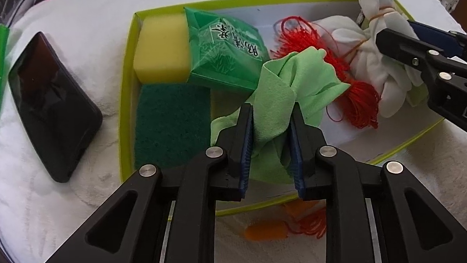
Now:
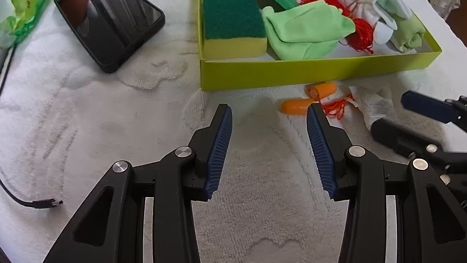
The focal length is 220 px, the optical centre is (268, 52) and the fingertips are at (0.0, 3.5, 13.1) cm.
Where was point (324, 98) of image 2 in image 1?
[300, 215]
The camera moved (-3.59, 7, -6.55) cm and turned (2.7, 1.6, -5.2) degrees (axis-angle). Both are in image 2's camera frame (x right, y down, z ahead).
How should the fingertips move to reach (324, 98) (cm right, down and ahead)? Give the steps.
Match in image 1: (300, 215)
Lens distortion: too large to triangulate
Depth by eye ≈ 17.3 cm
Right of the camera ≈ 4.6 cm
Down from the camera ≈ 3.7 cm
Offset = (right, down, depth) - fingertips = (4.6, 3.7, 17.3) - (0.0, 3.5, 13.1) = (4.6, 0.2, 4.2) cm
Between the fingers? no
